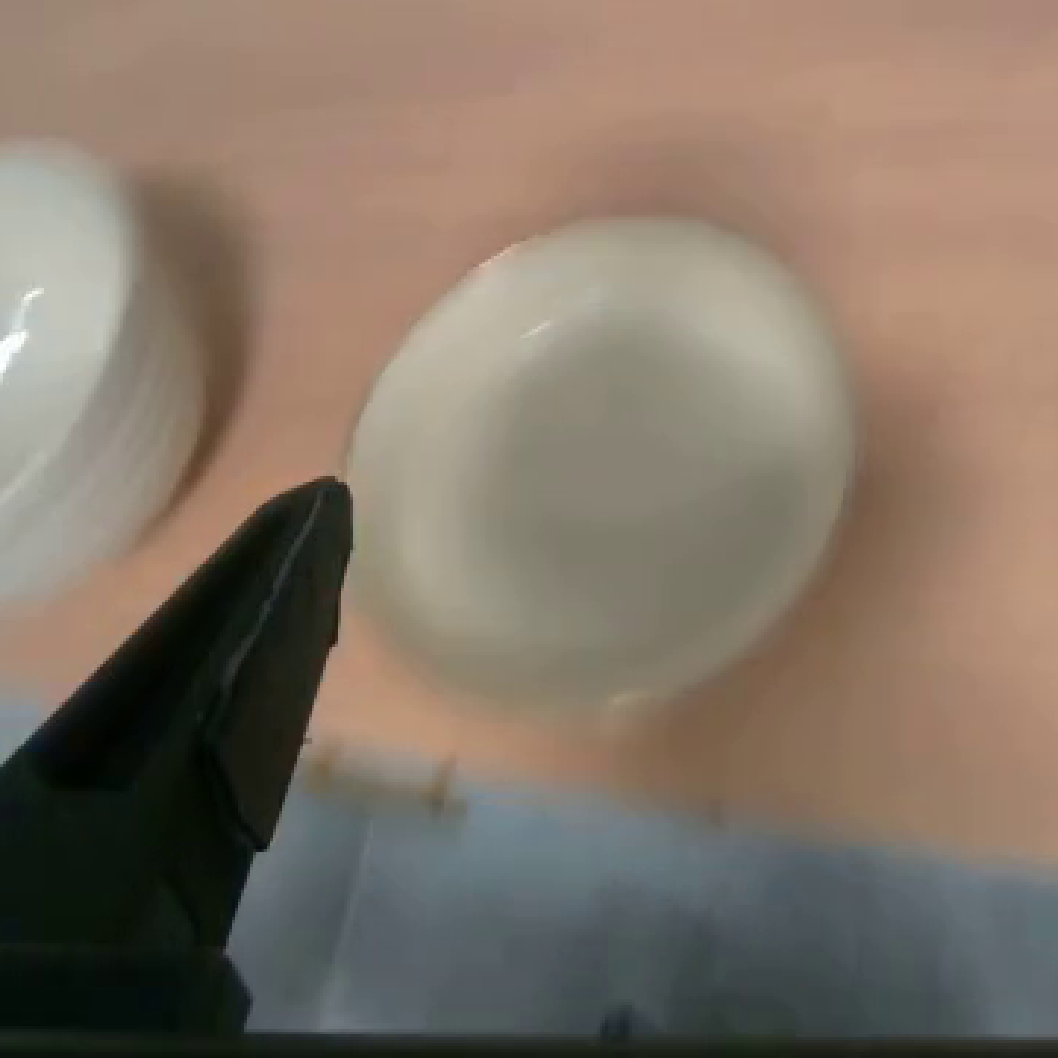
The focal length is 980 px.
What's the minimum gripper opening that fits around the bowl at (606, 439)? Reply in plain English.
Close to 0.143 m.
